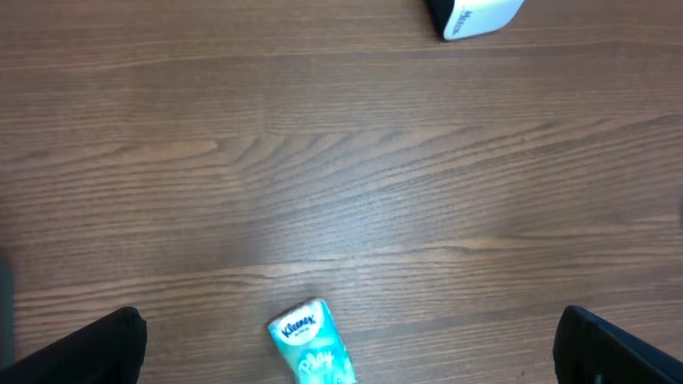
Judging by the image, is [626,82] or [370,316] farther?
[626,82]

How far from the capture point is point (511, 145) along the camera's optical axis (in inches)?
15.92

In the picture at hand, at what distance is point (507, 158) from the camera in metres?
0.401

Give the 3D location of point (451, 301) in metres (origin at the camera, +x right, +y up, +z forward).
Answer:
(0.107, -0.106, 0.358)

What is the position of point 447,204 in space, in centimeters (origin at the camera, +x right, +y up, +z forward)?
(10.8, -1.2, 37.8)

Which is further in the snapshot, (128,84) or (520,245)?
(520,245)

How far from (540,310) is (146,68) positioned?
459 mm

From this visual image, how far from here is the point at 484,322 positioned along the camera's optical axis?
0.358 m

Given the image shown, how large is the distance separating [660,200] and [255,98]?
0.464 m

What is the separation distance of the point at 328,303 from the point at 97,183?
0.772ft

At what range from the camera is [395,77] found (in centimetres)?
40.1

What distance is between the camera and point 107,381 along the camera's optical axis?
3.13 inches

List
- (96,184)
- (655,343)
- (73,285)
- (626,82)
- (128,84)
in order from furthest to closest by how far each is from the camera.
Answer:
(626,82), (655,343), (128,84), (96,184), (73,285)

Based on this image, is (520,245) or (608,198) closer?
(520,245)

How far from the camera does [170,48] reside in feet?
1.211

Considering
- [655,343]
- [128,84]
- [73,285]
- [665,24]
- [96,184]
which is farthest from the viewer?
[665,24]

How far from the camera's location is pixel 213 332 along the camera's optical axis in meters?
0.319

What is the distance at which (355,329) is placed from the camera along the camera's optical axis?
0.338 m

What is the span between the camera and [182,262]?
1.075ft

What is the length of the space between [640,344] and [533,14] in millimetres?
483

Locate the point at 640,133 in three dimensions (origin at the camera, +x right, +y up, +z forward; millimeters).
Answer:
(352, 69, 435)

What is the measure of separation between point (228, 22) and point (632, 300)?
0.514m

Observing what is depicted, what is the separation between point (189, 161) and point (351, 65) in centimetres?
19.2
